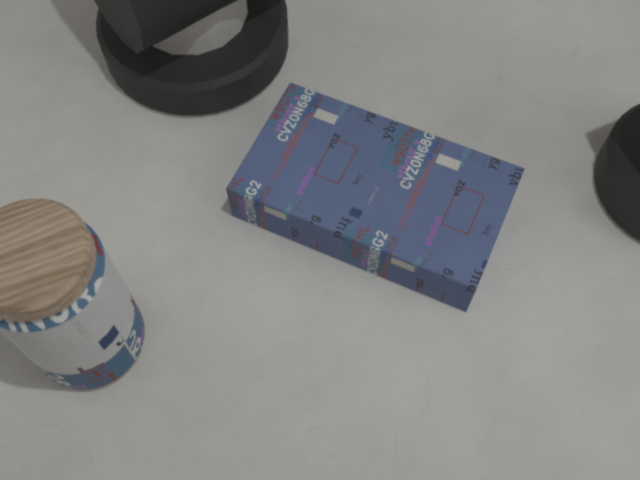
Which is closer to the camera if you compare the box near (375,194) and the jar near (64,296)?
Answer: the jar
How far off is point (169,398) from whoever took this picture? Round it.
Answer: The depth is 46 cm.
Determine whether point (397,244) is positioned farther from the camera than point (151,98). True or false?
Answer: False.
